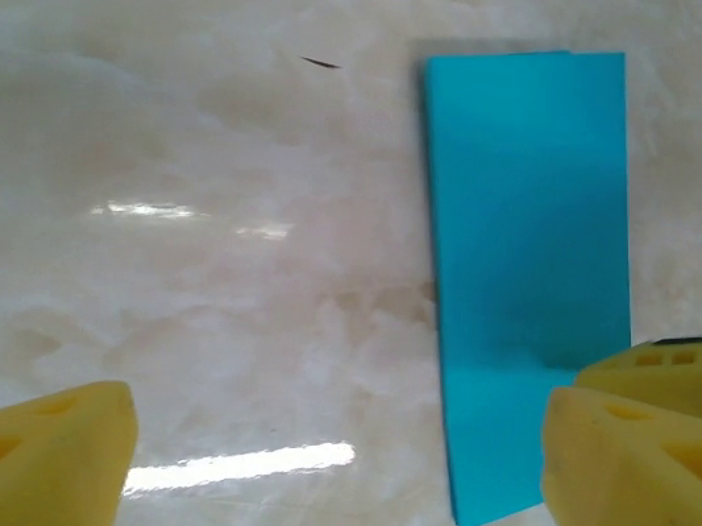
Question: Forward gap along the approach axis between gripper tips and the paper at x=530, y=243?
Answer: 0.13 m.

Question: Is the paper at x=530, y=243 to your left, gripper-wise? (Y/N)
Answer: N.

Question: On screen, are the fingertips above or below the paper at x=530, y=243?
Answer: Below.

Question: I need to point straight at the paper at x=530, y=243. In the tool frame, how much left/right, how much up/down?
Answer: 0.08 m right / 0.04 m down.

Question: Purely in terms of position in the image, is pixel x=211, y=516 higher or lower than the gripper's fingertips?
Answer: Lower.

